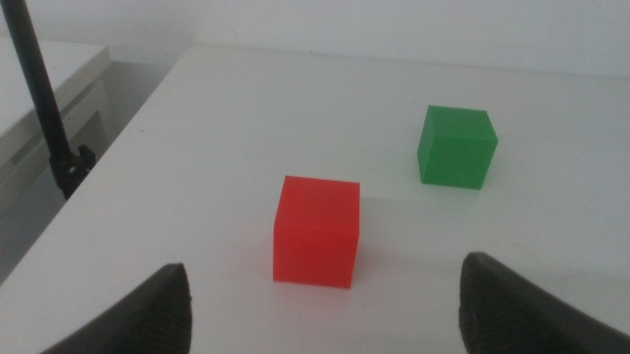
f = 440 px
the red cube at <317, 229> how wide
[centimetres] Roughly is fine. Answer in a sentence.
To fit around the red cube at <317, 229>, the fingers should spread 5 cm.
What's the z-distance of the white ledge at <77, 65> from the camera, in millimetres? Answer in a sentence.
Relative to the camera, the white ledge at <77, 65> sits at a depth of 517 mm.
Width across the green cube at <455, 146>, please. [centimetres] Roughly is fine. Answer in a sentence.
From the image, the width of the green cube at <455, 146> is estimated at 6 cm.
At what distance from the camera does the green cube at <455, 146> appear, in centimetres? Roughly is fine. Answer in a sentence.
The camera sees the green cube at <455, 146> at a depth of 35 cm.
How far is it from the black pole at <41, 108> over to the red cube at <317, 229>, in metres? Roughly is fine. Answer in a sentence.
The black pole at <41, 108> and the red cube at <317, 229> sit about 0.30 m from each other.
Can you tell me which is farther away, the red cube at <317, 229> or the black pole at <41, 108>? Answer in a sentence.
Ranking the red cube at <317, 229> and the black pole at <41, 108> by depth, the farther comes out as the black pole.
